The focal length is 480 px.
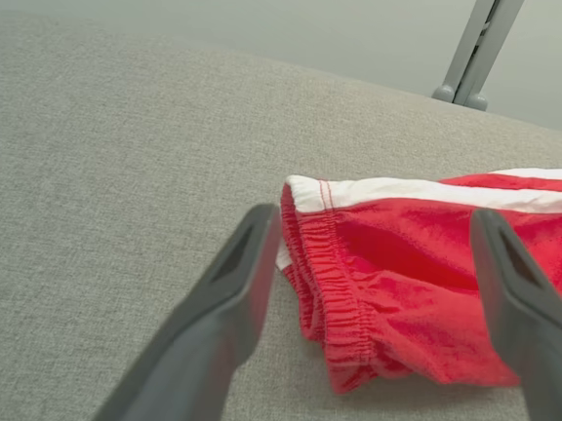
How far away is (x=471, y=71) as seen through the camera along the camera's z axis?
83.2 centimetres

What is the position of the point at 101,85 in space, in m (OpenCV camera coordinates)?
(-0.133, -0.095, 0.381)

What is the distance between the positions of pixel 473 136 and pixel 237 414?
1.098ft

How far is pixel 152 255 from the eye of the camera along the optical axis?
26.5 centimetres

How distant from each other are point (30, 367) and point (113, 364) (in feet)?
0.106

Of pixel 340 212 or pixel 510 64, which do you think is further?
pixel 510 64

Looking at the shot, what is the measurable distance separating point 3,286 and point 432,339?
0.199 metres

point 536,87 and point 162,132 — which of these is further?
point 536,87

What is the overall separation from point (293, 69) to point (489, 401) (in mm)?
360

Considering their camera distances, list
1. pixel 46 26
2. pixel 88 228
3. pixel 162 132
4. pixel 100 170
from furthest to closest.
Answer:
pixel 46 26, pixel 162 132, pixel 100 170, pixel 88 228

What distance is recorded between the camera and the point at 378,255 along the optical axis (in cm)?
22.7

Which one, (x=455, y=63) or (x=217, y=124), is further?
(x=455, y=63)

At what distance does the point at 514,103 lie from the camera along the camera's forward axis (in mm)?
856

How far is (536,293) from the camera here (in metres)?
0.075

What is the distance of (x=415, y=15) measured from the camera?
78.0 cm

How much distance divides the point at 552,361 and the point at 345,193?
0.529 ft

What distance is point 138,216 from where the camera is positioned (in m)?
0.284

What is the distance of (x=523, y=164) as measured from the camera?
0.402 metres

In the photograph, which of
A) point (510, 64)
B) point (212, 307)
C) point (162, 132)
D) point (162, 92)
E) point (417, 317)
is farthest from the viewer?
point (510, 64)

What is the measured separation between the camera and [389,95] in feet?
1.578

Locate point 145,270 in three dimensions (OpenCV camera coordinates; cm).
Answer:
(-6.8, 3.1, 25.9)

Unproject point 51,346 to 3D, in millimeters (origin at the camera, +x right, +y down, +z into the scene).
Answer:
(-99, 59, 226)

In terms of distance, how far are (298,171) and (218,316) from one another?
264 millimetres
